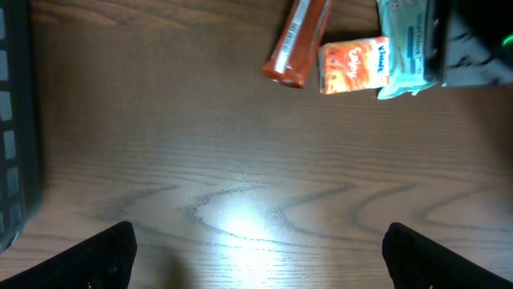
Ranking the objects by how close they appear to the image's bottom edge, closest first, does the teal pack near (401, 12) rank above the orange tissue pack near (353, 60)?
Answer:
no
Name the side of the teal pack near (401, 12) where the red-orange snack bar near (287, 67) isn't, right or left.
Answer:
right
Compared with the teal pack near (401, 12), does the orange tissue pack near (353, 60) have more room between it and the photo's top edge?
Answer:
yes
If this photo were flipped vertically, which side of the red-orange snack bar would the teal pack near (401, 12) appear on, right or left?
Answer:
right
